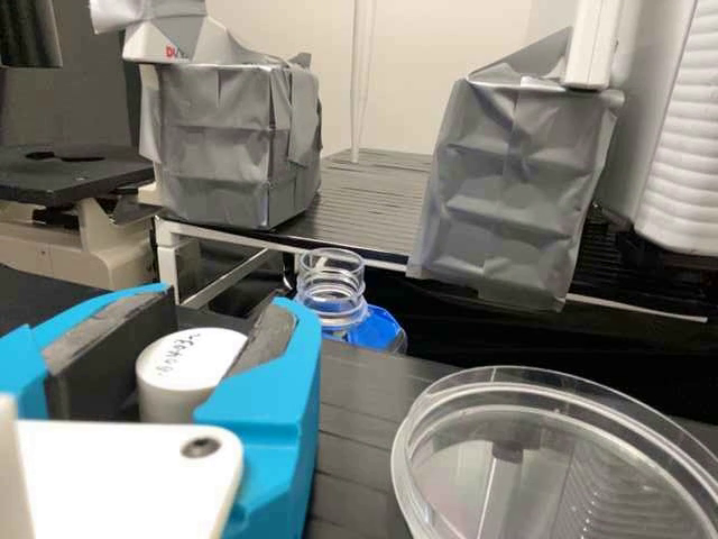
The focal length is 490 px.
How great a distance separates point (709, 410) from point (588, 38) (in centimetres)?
43.7

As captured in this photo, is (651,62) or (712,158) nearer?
(712,158)

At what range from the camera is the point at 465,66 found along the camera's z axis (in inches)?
29.73

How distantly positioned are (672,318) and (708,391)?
0.921 feet

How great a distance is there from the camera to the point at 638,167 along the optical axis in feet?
0.906

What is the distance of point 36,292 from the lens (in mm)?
256

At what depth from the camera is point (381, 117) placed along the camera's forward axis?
81.9 centimetres

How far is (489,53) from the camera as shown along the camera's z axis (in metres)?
0.738

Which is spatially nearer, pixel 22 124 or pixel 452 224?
pixel 452 224

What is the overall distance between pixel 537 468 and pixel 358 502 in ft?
0.199

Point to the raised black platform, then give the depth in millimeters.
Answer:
(370, 404), 184 millimeters

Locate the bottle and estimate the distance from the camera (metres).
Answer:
[333, 290], 0.257 metres

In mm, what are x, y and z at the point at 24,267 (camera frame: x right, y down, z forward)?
(-285, -2, 423)

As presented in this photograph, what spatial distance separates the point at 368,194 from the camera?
505mm

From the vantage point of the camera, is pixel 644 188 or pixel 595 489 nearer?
pixel 595 489

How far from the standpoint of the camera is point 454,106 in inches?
10.57

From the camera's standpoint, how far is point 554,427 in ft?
0.560

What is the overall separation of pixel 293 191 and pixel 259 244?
2.01 inches

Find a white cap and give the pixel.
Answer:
[189,376]

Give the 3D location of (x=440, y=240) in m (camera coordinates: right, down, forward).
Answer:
(0.050, -0.018, 0.298)
